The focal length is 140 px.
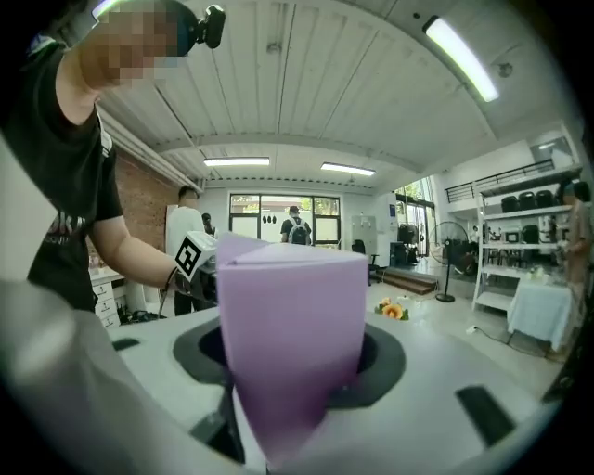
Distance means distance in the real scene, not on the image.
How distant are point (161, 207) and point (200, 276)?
12.631 ft

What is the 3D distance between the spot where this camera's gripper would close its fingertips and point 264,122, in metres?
2.463

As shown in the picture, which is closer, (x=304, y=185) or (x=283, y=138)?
(x=283, y=138)

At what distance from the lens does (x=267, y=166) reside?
10.309 feet

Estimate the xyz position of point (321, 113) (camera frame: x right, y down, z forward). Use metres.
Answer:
(0.455, -1.737, 1.560)

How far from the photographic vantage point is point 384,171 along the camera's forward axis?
2998 millimetres

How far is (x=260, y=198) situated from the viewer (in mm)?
4119

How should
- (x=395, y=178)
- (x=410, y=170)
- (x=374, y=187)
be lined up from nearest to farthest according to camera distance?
(x=410, y=170) → (x=395, y=178) → (x=374, y=187)

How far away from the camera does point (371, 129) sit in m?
1.729

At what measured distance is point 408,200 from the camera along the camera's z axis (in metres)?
4.314

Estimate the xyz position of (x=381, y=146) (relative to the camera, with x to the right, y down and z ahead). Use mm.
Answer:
(1760, -1736, 2096)

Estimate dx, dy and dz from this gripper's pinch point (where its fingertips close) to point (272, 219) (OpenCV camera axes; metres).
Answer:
(-0.499, -0.600, 4.086)

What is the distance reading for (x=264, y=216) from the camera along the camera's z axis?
4160 mm

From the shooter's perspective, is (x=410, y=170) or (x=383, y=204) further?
(x=383, y=204)

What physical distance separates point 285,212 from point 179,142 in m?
3.168

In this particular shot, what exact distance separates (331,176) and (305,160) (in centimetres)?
111.2

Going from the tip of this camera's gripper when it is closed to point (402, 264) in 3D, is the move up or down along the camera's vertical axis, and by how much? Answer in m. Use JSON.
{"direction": "down", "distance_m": 0.843}

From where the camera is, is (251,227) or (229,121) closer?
(229,121)

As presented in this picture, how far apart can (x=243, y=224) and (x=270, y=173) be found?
1665 mm

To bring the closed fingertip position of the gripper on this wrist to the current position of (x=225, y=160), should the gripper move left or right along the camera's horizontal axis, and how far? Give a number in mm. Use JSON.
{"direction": "left", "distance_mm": 1093}

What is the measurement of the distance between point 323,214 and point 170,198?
4.357 metres

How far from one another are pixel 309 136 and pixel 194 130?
1.924 meters

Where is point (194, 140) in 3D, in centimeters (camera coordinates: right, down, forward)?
(-162.5, -167.0, 185.2)

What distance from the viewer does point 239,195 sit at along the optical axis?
159.27 inches

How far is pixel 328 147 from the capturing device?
7.063ft

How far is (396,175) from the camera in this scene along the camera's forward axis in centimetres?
310.4

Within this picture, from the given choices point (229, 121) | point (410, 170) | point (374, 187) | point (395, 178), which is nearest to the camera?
point (229, 121)
